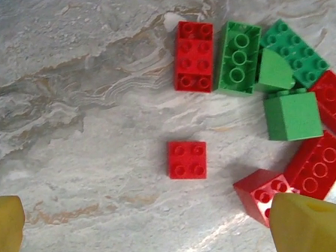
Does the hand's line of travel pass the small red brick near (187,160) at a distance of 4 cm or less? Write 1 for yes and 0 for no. 0
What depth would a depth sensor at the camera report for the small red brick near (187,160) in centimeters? Relative to the camera, the small red brick near (187,160) sits at a depth of 25.1 cm.
